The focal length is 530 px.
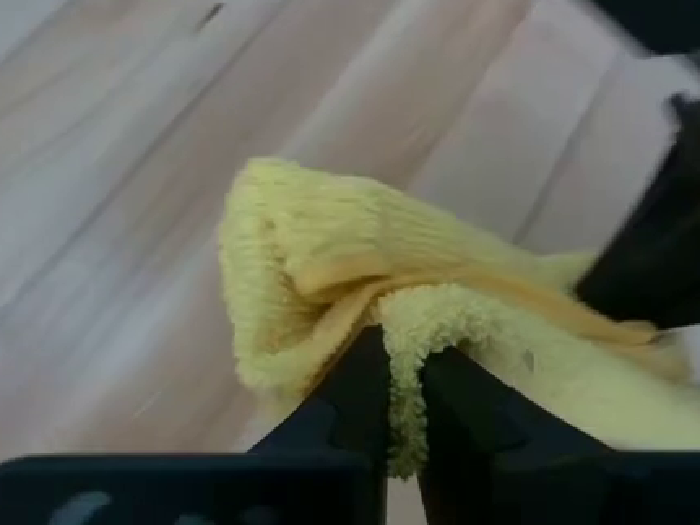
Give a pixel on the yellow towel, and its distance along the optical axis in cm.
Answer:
(408, 325), 10.2 cm

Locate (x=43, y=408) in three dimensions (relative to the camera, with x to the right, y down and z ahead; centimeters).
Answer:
(-8.9, 4.2, 15.0)

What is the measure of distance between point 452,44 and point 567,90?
5.5 centimetres

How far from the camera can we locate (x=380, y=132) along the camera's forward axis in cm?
19.9

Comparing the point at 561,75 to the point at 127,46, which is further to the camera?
the point at 561,75

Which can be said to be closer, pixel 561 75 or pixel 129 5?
pixel 129 5

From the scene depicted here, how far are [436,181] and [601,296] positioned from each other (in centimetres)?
7.1

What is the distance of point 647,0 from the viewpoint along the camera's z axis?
11.1 cm

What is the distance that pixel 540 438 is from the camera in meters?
0.061

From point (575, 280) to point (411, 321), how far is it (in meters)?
0.098

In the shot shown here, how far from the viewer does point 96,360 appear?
0.512 feet

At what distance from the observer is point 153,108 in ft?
0.583

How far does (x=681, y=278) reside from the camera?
15.3 cm

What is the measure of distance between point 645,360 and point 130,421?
6.37 inches

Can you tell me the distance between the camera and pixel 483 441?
61 millimetres

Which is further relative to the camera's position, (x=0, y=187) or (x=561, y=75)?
(x=561, y=75)

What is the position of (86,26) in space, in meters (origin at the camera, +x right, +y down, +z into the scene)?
(-0.091, -0.081, 0.178)

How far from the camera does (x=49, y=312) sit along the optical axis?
0.156 metres
